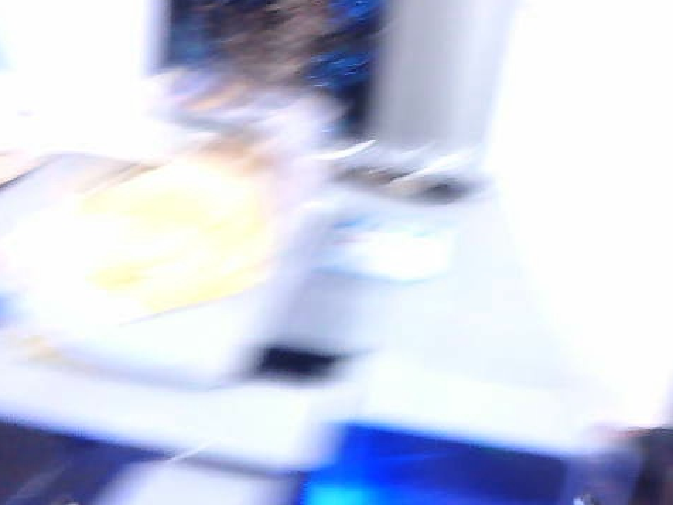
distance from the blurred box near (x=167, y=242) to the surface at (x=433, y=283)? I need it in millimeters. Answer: Roughly 118 millimeters.
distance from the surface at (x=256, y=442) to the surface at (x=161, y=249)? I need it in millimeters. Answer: Roughly 59 millimeters.
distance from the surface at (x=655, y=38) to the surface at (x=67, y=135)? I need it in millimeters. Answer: Roughly 448 millimeters.
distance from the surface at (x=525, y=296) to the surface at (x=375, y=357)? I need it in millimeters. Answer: Roughly 87 millimeters.
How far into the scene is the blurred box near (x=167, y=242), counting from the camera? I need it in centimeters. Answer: 18.6 centimeters.
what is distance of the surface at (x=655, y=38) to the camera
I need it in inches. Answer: The surface at (x=655, y=38) sits about 20.1 inches away.
